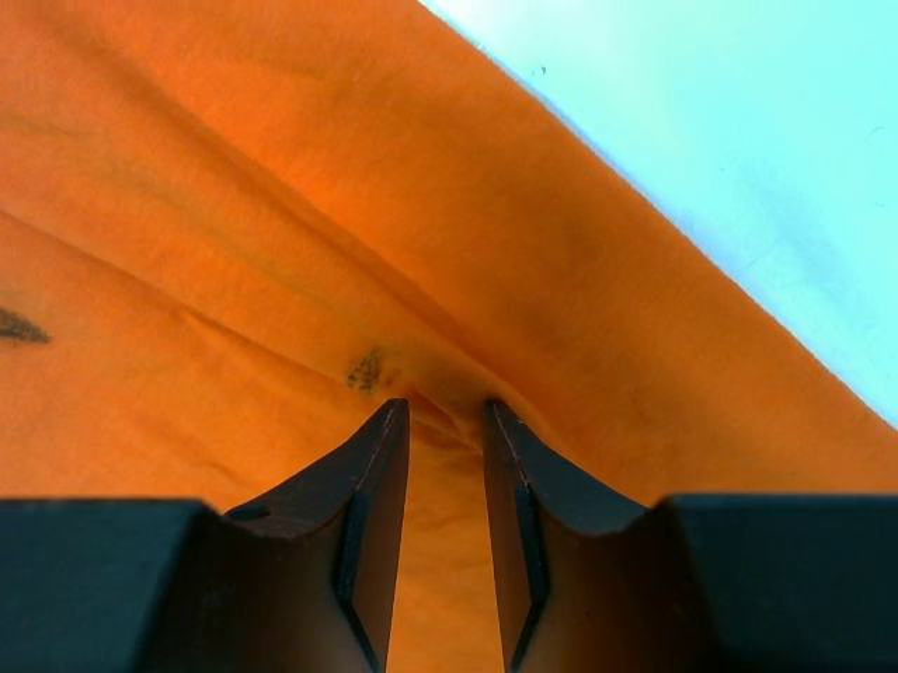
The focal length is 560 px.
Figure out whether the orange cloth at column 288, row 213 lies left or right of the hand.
left

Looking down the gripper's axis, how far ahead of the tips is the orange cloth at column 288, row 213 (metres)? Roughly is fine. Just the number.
0.03

